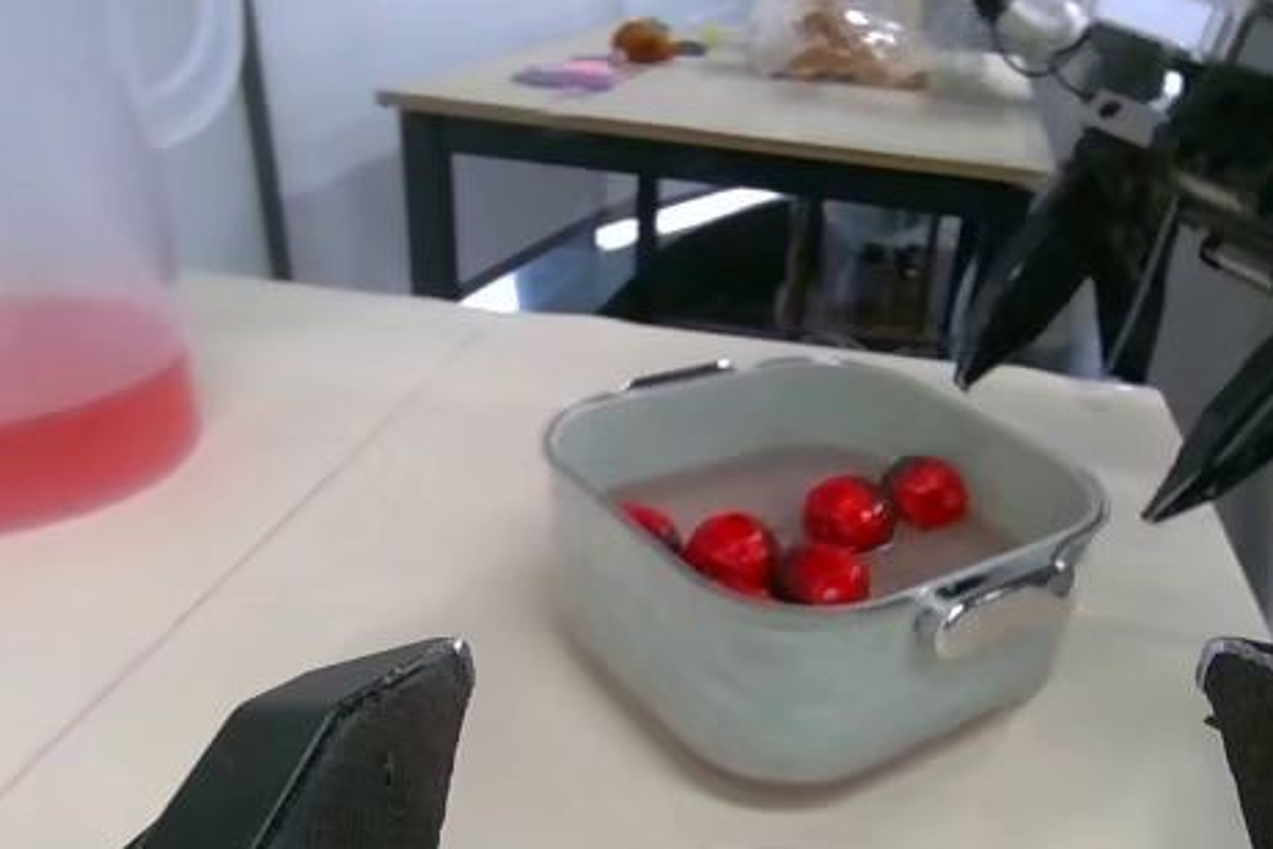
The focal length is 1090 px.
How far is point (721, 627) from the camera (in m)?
0.293
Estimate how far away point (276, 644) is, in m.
0.374
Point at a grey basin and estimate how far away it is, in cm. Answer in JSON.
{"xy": [768, 710], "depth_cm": 30.2}
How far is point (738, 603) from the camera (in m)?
0.286
